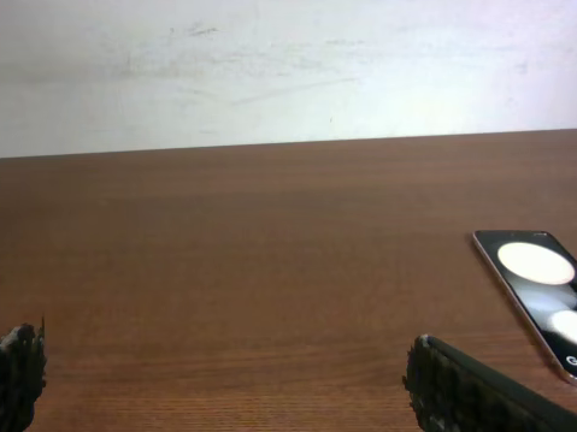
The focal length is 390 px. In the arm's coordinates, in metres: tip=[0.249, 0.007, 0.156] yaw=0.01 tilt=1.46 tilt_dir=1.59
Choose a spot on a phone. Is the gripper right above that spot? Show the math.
Phone: pixel (567, 307)
Spot straight below the gripper: below the image
Gap right in the image ≈ 0.255 m
Gap up in the image ≈ 0.156 m
Image right, in the arm's axes = (cos(yaw), sin(yaw)) = (cos(0.01), sin(0.01)) = (1.000, 0.010)
Image up, in the arm's axes = (-sin(yaw), cos(yaw)) = (-0.010, 1.000)
Move = gap right · image right + gap up · image up = 0.255 · (1.000, 0.010) + 0.156 · (-0.010, 1.000) = (0.253, 0.159) m
New position = tip + move = (0.249, 0.007) + (0.253, 0.159) = (0.502, 0.166) m
Distance to move = √(0.253² + 0.159²) = 0.299 m
Lined up (within 0.02 m)? 0.299 ≥ 0.02, so no
